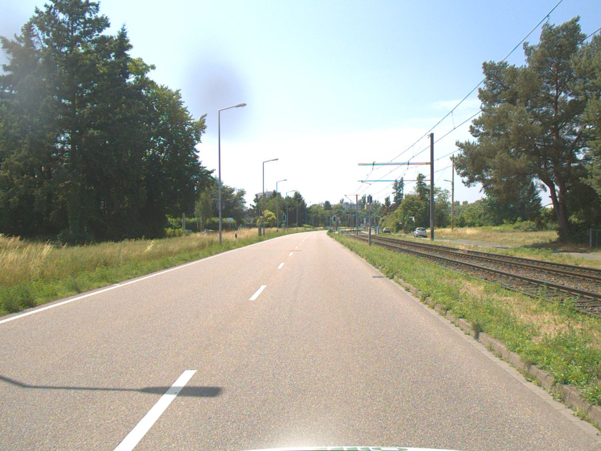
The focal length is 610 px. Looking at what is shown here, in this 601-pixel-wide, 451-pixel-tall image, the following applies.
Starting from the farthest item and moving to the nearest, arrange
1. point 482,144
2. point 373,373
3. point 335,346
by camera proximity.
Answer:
point 482,144 > point 335,346 > point 373,373

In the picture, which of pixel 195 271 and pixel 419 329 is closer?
pixel 419 329

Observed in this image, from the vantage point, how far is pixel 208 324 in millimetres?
9129

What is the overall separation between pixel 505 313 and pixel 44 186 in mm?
48120

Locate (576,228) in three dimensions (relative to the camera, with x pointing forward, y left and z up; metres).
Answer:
(46.07, -21.40, -0.24)

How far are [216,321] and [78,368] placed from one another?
3.09m

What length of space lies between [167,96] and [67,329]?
58104 mm

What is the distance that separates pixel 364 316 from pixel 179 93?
57.4 metres

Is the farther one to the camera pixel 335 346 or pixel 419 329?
pixel 419 329

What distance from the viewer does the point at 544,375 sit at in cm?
589

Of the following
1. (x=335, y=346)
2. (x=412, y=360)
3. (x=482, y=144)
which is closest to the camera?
(x=412, y=360)

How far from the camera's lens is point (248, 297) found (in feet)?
41.2

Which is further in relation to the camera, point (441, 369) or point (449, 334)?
point (449, 334)

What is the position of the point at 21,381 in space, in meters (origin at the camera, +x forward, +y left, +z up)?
(5.90, 2.64, -1.41)

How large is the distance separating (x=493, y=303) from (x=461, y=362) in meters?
2.72

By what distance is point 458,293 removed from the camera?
11047 mm

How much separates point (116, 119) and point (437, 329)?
4594 cm

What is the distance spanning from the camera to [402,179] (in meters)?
60.0

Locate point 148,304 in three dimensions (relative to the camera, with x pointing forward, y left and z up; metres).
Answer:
(11.28, 2.78, -1.38)

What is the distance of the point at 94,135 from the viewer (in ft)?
149

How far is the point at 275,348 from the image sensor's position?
290 inches

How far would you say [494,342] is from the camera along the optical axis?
743cm

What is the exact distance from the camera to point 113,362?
262 inches
